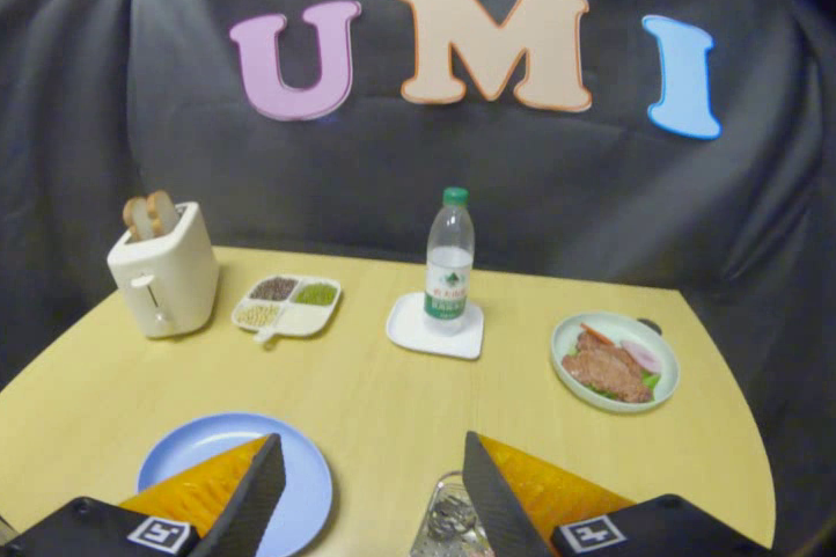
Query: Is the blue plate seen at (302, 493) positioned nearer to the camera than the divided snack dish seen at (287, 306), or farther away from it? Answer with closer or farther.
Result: closer
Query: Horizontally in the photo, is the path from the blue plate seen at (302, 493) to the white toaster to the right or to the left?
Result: left
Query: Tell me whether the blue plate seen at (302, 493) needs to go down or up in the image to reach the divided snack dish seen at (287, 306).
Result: up
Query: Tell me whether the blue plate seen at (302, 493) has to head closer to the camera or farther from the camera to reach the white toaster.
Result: farther
